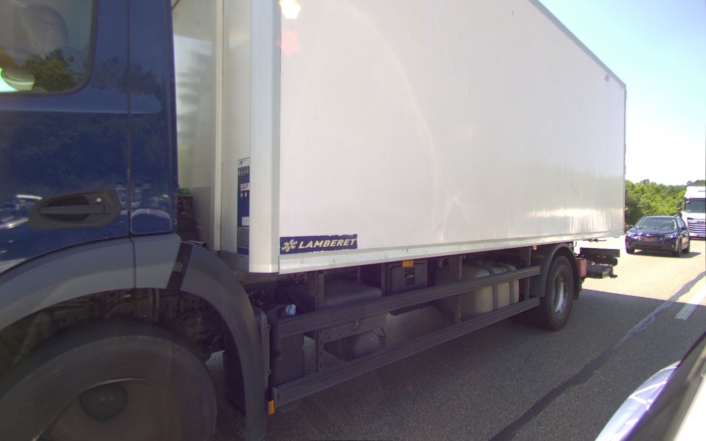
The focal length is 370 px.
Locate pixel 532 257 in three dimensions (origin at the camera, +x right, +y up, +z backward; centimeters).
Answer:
(238, -51, -472)

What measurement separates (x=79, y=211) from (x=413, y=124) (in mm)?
2160

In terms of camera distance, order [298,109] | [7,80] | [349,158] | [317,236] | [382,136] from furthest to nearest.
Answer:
[382,136], [349,158], [317,236], [298,109], [7,80]

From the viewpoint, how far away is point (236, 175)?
2.41 metres

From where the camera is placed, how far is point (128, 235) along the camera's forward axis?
5.42ft

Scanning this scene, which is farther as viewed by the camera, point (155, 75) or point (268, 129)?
point (268, 129)

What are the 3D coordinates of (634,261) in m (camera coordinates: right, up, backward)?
(9.95, -1.51, -12.71)

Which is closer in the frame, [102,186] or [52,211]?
[52,211]

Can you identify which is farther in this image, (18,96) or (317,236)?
(317,236)

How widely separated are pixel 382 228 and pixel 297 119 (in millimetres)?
973

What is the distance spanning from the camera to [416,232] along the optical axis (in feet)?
9.17

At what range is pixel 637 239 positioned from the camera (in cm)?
1548

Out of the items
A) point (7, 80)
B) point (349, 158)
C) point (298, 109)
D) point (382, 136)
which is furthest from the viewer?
point (382, 136)

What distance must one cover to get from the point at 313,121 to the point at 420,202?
112cm

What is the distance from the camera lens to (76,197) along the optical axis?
1540 mm

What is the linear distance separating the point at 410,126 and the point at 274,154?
118cm

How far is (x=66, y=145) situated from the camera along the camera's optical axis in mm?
1506

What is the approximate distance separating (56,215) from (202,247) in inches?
42.9

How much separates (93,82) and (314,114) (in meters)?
1.13

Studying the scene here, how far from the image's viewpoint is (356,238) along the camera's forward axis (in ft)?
7.92

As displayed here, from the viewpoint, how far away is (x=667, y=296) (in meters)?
7.02

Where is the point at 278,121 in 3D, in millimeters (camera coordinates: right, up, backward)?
(-390, 512, -2046)

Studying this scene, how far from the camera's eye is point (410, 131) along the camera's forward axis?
2.77 m
